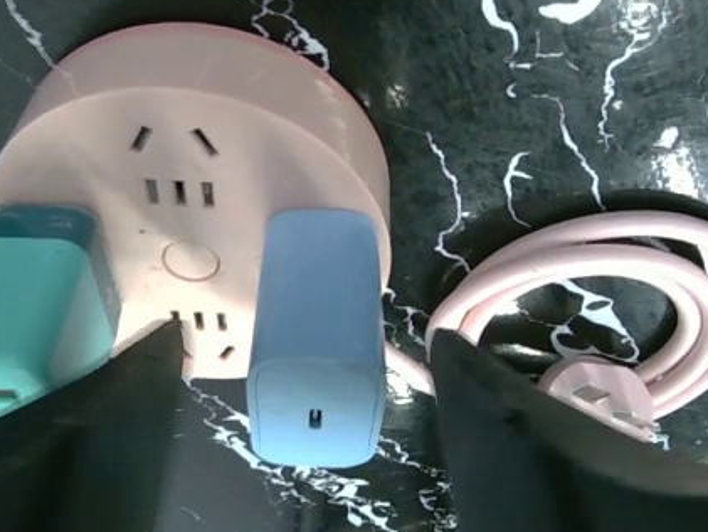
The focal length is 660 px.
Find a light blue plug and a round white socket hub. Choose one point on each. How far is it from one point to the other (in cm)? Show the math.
Light blue plug: at (317, 381), depth ≈ 12.8 cm
Round white socket hub: at (182, 130), depth ≈ 13.6 cm
Gap across the image ≈ 5.7 cm
Depth gap = 13.6 − 12.8 = 0.8 cm
Total distance = √(gap across the image² + depth gap²) = √(5.7² + 0.8²) = 5.8 cm
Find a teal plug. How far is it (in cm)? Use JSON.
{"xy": [24, 319], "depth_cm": 12.6}
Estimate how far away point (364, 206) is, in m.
0.15
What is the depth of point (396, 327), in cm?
22.5
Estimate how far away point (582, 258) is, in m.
0.18
